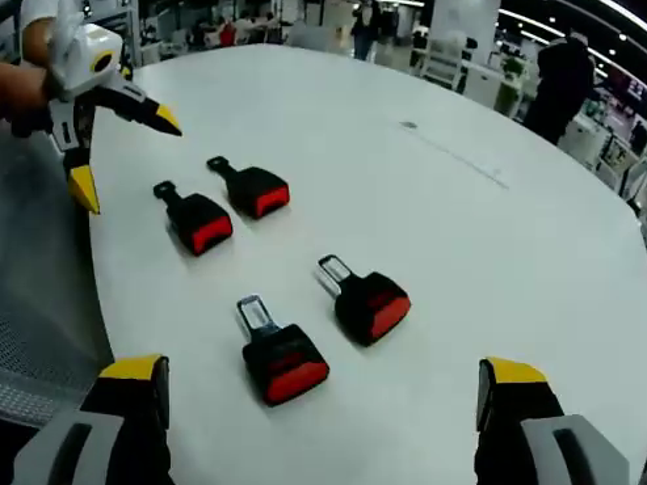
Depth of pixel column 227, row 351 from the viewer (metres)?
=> 0.197
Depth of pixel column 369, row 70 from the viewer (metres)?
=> 0.982
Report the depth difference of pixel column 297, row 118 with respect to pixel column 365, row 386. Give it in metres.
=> 0.324
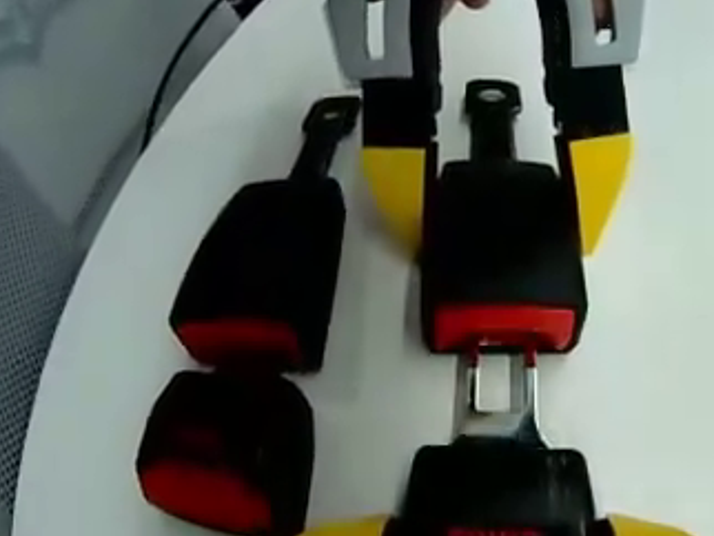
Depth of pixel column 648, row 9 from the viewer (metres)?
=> 0.293
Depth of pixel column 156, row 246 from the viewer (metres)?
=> 0.219
